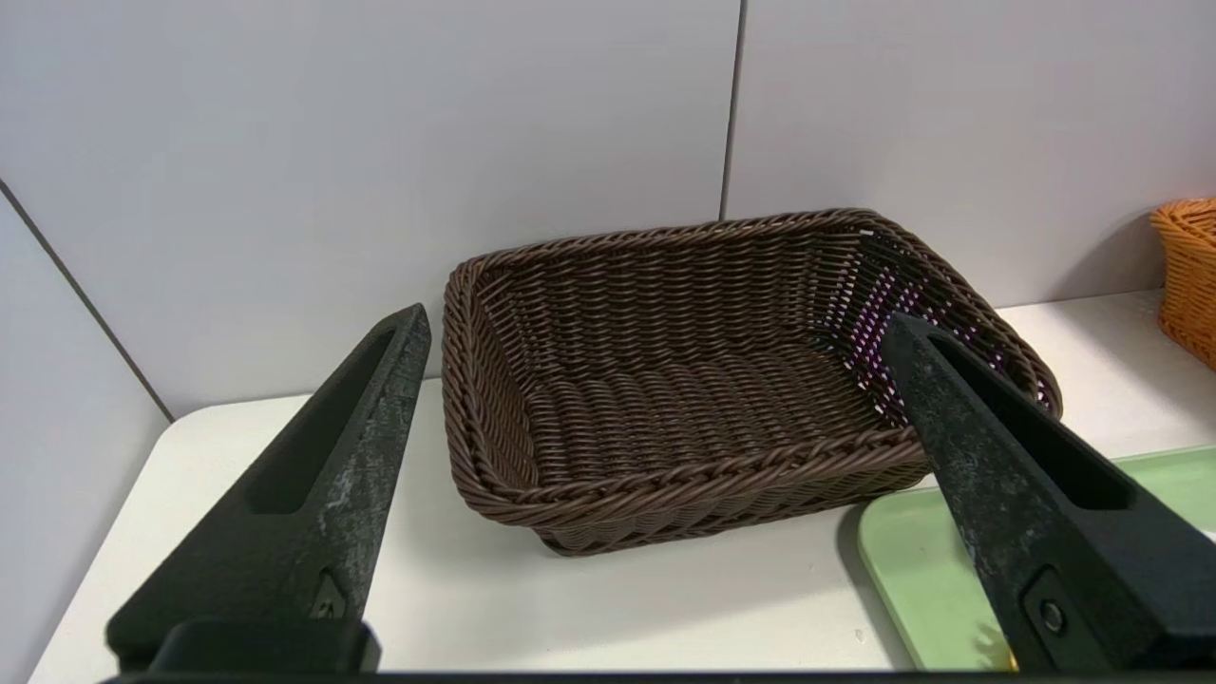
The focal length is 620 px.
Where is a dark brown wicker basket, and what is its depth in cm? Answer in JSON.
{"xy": [723, 381], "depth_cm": 43.0}
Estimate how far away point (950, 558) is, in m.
0.330
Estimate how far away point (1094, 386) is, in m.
0.433
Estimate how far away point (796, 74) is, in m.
0.355
